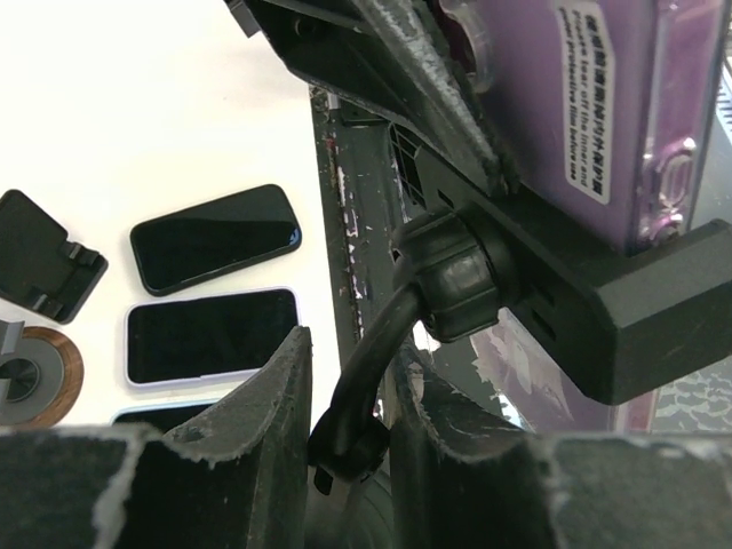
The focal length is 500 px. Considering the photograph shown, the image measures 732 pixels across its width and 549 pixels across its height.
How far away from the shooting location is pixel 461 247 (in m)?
0.120

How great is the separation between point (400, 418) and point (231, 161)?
0.454 m

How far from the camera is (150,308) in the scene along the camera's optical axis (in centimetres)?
42.7

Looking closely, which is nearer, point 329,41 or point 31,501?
point 31,501

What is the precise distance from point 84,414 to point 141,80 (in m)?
0.356

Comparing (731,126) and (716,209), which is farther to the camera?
(731,126)

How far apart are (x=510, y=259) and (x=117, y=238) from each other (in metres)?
0.436

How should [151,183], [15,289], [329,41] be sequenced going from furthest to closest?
[151,183]
[15,289]
[329,41]

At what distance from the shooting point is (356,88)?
123mm

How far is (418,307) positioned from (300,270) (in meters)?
0.354

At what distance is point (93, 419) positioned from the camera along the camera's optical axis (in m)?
0.396

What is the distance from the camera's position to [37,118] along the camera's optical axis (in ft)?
1.656

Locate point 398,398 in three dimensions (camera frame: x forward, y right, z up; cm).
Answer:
(10.5, 0.7, -2.6)

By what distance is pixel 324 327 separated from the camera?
44.7 cm

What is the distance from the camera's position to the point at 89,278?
434 mm

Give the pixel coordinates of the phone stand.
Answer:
(606, 309)

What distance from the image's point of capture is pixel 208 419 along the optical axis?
0.269 ft

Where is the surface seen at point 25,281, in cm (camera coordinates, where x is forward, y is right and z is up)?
(39.0, -27.5, -0.6)
